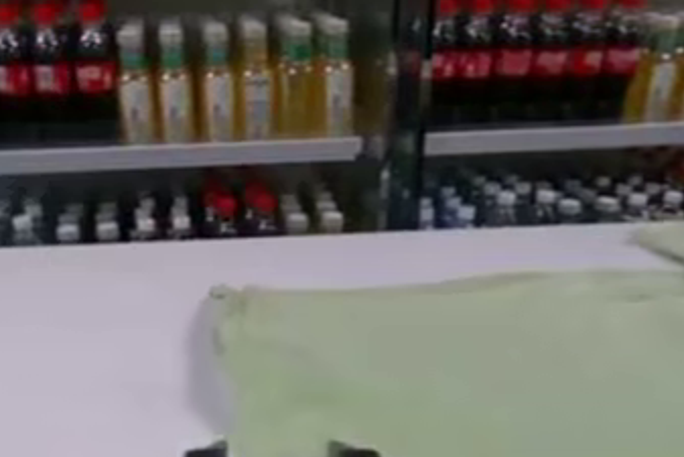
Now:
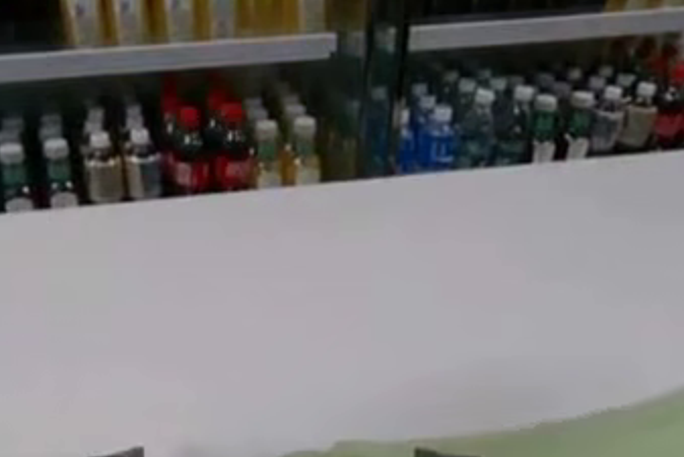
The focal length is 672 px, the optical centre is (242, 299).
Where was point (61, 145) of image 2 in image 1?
[113, 227]
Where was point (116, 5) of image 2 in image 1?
[166, 109]
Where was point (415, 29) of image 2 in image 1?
[431, 135]
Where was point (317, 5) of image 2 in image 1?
[344, 113]
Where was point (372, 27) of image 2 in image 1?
[392, 133]
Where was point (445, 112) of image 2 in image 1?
[469, 212]
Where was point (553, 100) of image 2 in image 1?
[576, 204]
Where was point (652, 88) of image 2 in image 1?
[679, 196]
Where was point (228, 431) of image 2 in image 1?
[128, 386]
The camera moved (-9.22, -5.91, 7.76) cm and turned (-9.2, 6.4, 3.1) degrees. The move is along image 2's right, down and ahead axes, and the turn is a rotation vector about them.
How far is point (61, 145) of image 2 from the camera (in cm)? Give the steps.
In image 1: (113, 227)
Lens distortion: small
Without the rotation = (113, 227) rotated by (9.2, -6.4, -3.1) degrees = (21, 121)
Parallax in x = 21 - 61 = -40 px
Pixels from centre = 21 - 242 = -221 px
Depth = (focal length * move right - pixels from centre * move ahead) / parallax = (672 * (-9.22) - (-221) * 7.76) / (-40) = (-6195.84 - (-1714.96)) / (-40) = -4480.88 / (-40) = 112.0 cm
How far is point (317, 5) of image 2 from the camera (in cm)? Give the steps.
In image 1: (344, 113)
Lens distortion: small
Without the rotation = (344, 113) rotated by (9.2, -6.4, -3.1) degrees = (258, -11)
Parallax in x = 258 - 317 = -59 px
Pixels from centre = 258 - 242 = 16 px
Depth = (focal length * move right - pixels from centre * move ahead) / parallax = (672 * (-9.22) - 16 * 7.76) / (-59) = (-6195.84 - 124.16) / (-59) = -6320 / (-59) = 107.1 cm
